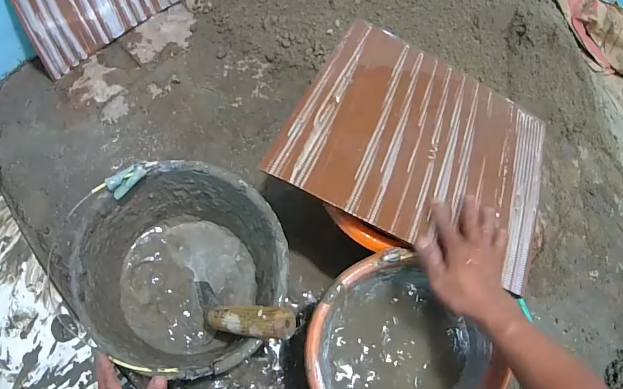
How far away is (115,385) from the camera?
0.372 m

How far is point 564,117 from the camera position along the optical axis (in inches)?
36.04

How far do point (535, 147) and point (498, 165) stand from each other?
0.109m

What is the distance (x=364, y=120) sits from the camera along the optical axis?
1.834 ft

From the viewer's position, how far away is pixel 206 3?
0.933 metres

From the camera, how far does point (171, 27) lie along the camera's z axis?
89.4cm

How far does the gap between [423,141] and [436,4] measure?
0.439 meters

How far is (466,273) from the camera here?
43.8 centimetres

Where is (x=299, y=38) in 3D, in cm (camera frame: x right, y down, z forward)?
(-3.3, -35.7, 86.7)

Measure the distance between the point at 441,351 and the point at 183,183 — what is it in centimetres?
45.1

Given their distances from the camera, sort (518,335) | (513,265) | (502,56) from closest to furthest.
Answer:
(518,335) → (513,265) → (502,56)

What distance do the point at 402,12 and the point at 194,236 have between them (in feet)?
2.127

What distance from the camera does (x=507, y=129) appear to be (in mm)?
616

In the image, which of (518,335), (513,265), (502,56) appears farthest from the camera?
(502,56)

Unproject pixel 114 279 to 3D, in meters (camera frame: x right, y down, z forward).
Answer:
(-0.296, 0.124, 0.537)

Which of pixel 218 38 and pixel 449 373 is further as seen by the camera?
pixel 218 38

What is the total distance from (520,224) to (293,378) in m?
0.427

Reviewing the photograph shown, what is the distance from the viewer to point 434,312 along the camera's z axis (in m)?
0.576

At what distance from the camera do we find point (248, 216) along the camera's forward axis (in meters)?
0.541

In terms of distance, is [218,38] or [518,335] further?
[218,38]

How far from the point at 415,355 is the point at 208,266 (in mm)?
338

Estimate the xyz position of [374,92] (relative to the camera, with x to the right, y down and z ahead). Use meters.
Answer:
(0.094, -0.155, 0.587)
